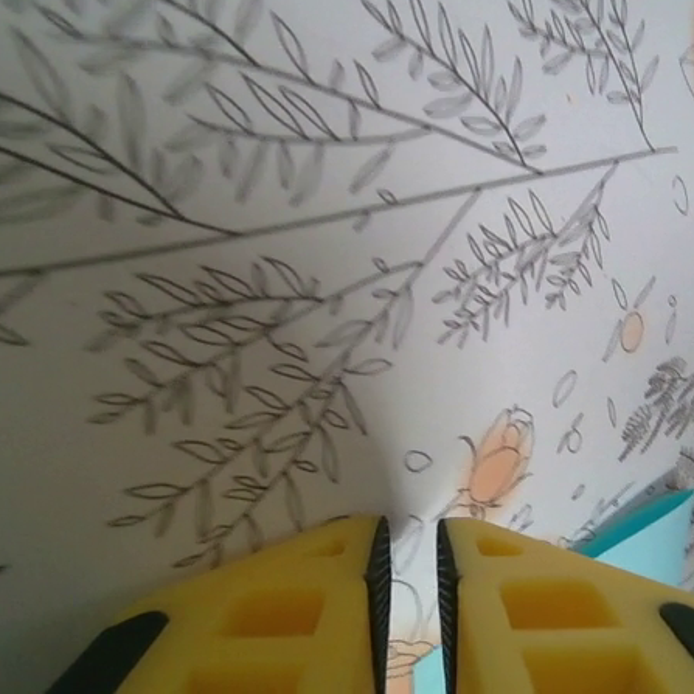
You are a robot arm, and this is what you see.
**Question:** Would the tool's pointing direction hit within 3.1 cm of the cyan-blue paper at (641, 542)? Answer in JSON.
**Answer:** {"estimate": false}

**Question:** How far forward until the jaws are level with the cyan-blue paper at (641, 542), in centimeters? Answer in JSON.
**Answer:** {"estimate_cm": 4.4}

